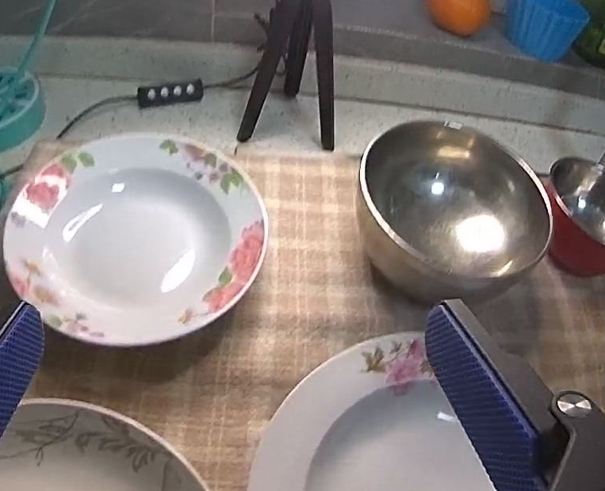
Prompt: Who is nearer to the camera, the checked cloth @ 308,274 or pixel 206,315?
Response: Pixel 206,315.

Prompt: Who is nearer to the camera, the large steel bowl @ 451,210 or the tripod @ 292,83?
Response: The large steel bowl.

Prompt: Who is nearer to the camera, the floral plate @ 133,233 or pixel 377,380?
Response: Pixel 377,380.

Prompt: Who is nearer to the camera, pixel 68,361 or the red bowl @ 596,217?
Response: Pixel 68,361.

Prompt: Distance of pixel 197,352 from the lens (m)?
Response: 0.293 m.

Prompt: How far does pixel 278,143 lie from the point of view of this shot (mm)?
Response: 472 mm.

